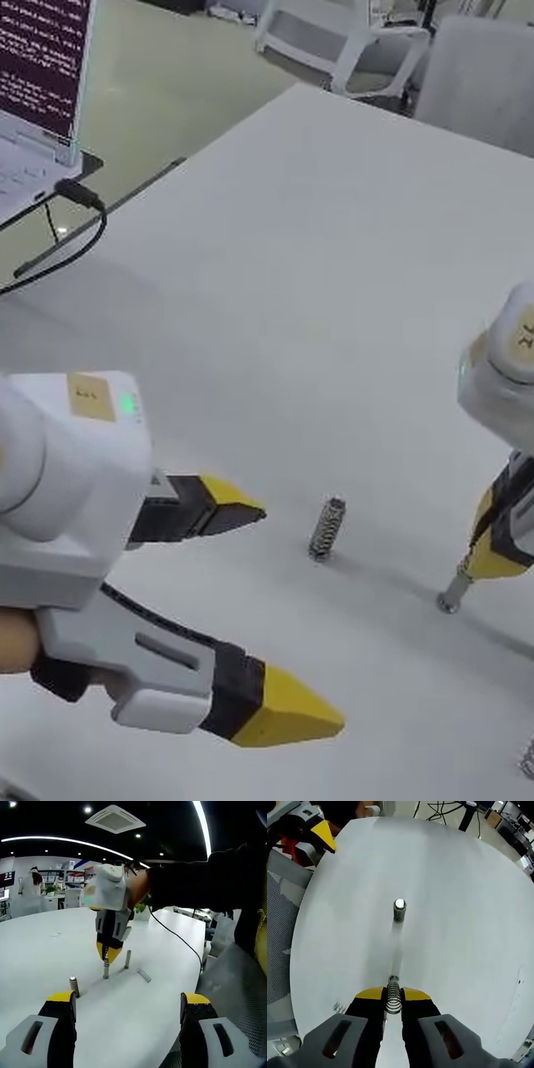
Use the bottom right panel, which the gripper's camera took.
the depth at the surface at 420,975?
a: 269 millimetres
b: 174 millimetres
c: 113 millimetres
b
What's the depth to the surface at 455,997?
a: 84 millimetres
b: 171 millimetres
b
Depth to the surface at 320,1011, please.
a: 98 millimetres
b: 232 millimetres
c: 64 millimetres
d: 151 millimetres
d
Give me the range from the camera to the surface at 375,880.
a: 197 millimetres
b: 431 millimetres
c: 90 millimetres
a
